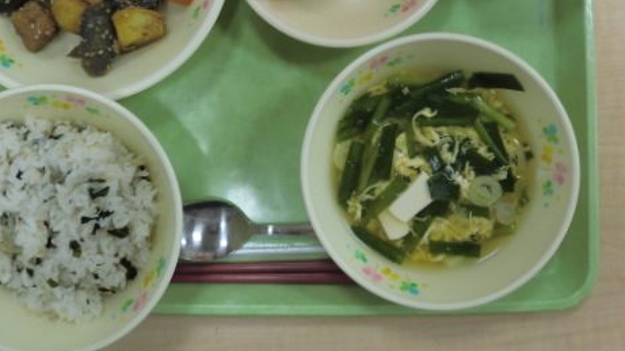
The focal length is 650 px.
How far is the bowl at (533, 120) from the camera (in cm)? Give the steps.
Opposite edges: (299, 171), (580, 171)
True span ≈ 14.8 cm
Span in the image = 580 - 299 = 281 px
Depth = focal length · true span / span in the image = 650 · 14.8 / 281 = 34.2 cm
